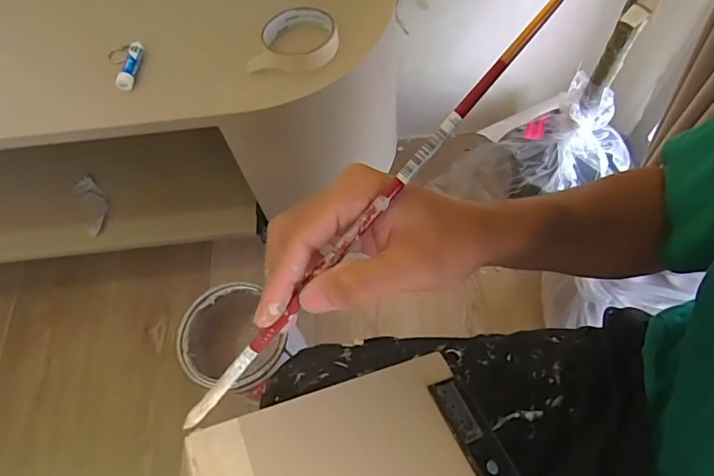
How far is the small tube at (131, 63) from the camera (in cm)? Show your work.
Edge pixels: (140, 42), (121, 90)
True size ≈ 6.1 cm
Apparent size = √((140 − 121)² + (90 − 42)²) = 52 px
Focal length ≈ 480 px
Distance from the camera = focal length × true size ÷ apparent size = 480 × 6.1 ÷ 52 = 56.3 cm
